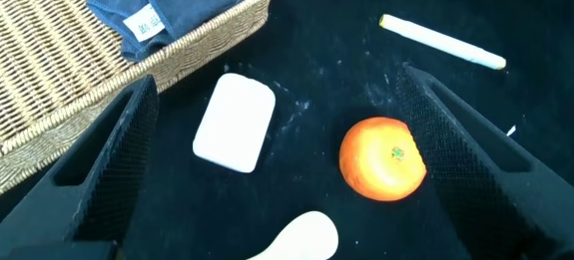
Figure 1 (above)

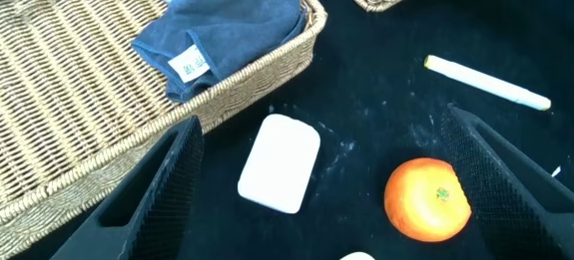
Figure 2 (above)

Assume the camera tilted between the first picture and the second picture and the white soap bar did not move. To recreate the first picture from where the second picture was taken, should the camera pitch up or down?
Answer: down
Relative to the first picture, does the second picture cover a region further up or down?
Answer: up
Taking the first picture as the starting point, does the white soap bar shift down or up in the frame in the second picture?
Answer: down
